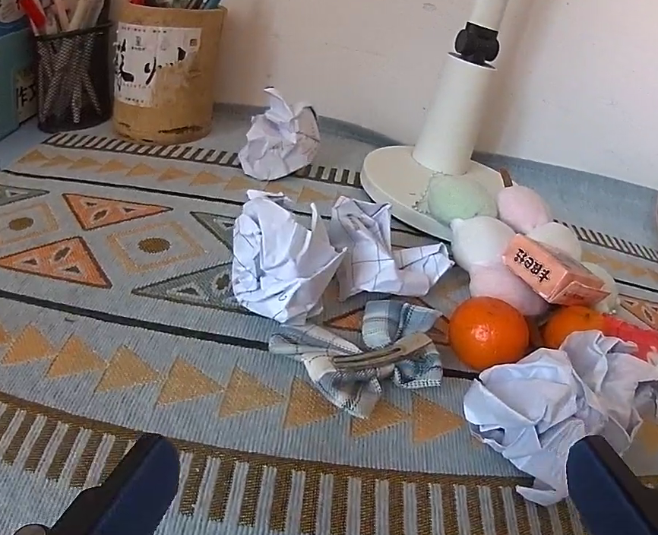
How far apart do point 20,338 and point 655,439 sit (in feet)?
1.07

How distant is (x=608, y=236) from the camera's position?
40.1 cm

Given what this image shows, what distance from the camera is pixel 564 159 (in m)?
0.45

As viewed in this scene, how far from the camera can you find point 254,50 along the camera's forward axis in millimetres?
414

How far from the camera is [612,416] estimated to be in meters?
0.15

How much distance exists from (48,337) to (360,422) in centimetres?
14.8

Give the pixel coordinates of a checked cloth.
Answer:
(367, 359)

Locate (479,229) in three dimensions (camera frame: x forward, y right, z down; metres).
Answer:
(0.271, 0.090, -0.023)

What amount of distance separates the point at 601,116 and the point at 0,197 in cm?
55.1

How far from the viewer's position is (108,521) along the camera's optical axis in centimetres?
6.8

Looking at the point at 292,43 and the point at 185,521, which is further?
the point at 292,43

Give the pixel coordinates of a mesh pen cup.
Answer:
(74, 77)

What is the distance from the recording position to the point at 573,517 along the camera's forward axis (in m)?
0.15

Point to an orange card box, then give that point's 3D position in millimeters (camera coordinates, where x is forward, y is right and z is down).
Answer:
[557, 271], at (220, 117, 1)

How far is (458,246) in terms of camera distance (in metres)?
0.27

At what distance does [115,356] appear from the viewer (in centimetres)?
18.8

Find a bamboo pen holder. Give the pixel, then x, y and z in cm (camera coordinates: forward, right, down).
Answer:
(169, 74), at (34.2, -13.1, -15.8)

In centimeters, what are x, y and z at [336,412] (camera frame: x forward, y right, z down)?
(18.7, 0.3, 6.0)

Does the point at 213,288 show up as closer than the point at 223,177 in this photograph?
Yes

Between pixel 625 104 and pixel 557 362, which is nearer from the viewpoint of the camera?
pixel 557 362

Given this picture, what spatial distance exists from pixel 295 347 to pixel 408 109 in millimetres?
321
